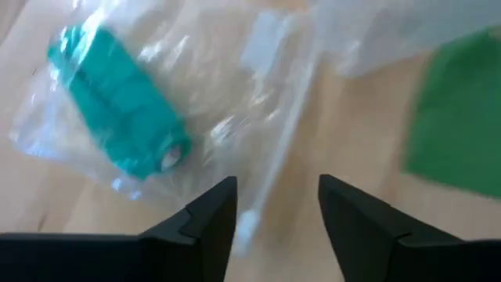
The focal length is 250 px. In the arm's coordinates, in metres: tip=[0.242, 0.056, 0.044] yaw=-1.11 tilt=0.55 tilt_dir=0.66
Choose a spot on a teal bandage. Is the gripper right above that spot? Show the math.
Teal bandage: at (133, 121)
Spot straight below the gripper: (279, 188)
Offset right in the image: about -0.085 m
Offset up in the image: about 0.040 m
Image right, in the arm's axes = (cos(yaw), sin(yaw)) = (cos(-1.11), sin(-1.11)) = (0.445, -0.896)
Image up, in the arm's axes = (-sin(yaw), cos(yaw)) = (0.896, 0.445)
Move = offset right * image right + offset up * image up = -0.085 * (0.445, -0.896) + 0.040 * (0.896, 0.445) = (-0.002, 0.094) m
Target = tip + move = (0.242, 0.056) + (-0.002, 0.094) = (0.240, 0.150) m
Length of the move = sqrt((-0.002)^2 + 0.094^2) = 0.094 m
Lined up (within 0.02 m)? 0.094 >= 0.02, so no
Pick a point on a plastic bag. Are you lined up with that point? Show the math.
Plastic bag: at (376, 31)
Spot straight below the gripper: (279, 188)
Offset right in the image: about 0.069 m
Offset up in the image: about 0.104 m
Image right, in the arm's axes = (cos(yaw), sin(yaw)) = (cos(-1.11), sin(-1.11)) = (0.445, -0.896)
Image up, in the arm's axes = (-sin(yaw), cos(yaw)) = (0.896, 0.445)
Move = offset right * image right + offset up * image up = 0.069 * (0.445, -0.896) + 0.104 * (0.896, 0.445) = (0.124, -0.016) m
Target = tip + move = (0.242, 0.056) + (0.124, -0.016) = (0.366, 0.040) m
Length of the move = sqrt(0.124^2 + (-0.016)^2) = 0.125 m
Lined up (within 0.02 m)? 0.125 >= 0.02, so no
